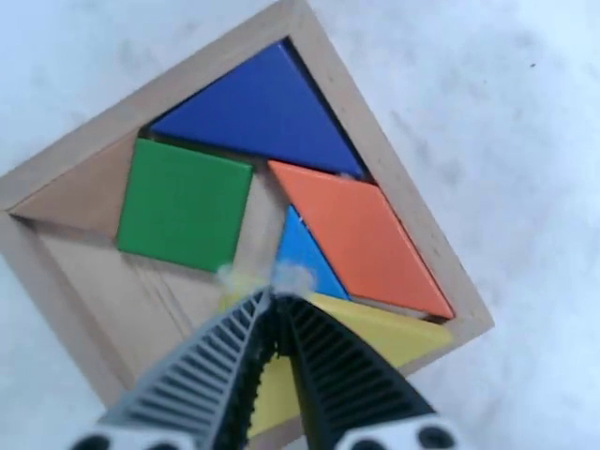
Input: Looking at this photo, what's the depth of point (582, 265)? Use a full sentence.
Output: The depth of point (582, 265) is 0.128 m.
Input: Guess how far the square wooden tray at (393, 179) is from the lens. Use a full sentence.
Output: Judging by eye, the square wooden tray at (393, 179) is 0.120 m from the camera.
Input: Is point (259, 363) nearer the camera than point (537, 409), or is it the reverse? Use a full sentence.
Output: Of point (259, 363) and point (537, 409), the one in front from the camera's view is point (259, 363).
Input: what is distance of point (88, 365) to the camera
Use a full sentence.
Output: Along the camera's viewing axis, point (88, 365) is 0.131 m out.
